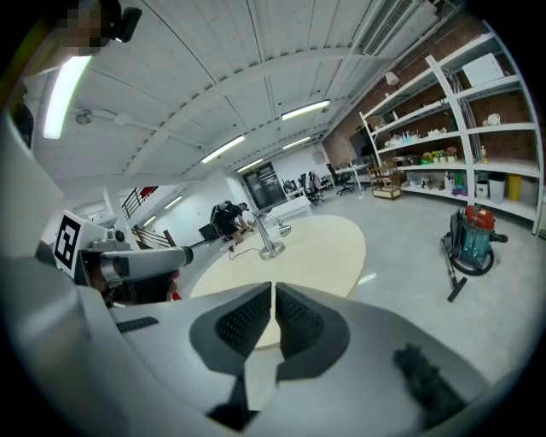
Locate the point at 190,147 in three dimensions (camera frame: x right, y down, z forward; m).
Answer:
(-2.095, -1.775, 2.559)

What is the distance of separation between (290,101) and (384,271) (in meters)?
3.69

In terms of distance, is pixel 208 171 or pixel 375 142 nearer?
pixel 375 142

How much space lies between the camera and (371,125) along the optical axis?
7.886 feet

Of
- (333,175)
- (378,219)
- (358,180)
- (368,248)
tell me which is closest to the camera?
(368,248)

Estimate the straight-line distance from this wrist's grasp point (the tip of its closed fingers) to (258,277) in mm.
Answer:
473

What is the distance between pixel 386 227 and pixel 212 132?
12.708 ft

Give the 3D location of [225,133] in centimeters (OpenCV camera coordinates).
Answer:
(-128.7, -219.4, 278.9)

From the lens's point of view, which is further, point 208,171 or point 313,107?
point 208,171

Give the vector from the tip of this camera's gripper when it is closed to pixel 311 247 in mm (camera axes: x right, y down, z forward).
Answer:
(177, 79, 485)

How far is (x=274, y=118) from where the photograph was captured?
2.99m

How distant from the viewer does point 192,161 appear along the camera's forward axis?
326.7 centimetres

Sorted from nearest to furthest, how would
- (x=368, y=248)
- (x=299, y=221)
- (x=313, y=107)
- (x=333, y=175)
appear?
(x=299, y=221), (x=368, y=248), (x=313, y=107), (x=333, y=175)

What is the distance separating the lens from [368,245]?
4.655ft

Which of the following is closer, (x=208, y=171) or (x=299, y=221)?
(x=299, y=221)

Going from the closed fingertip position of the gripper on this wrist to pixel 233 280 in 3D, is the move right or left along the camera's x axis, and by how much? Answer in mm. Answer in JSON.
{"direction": "left", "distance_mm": 207}

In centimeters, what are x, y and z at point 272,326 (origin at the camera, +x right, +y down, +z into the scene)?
(-0.9, 27.8, 27.6)

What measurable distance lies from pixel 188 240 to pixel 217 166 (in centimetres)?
328.6

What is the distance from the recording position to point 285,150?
16.741ft

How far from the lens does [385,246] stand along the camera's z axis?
1.24 meters

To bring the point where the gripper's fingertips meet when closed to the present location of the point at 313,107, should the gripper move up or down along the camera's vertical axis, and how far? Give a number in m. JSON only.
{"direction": "up", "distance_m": 2.666}

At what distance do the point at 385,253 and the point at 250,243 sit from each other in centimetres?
143.9

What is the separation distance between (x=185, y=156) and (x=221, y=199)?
218.7 cm

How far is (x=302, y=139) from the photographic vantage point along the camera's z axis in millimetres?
4824

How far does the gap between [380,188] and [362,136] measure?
5.101ft

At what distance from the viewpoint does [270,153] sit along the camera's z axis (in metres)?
5.07

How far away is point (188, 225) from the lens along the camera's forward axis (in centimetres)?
474.0
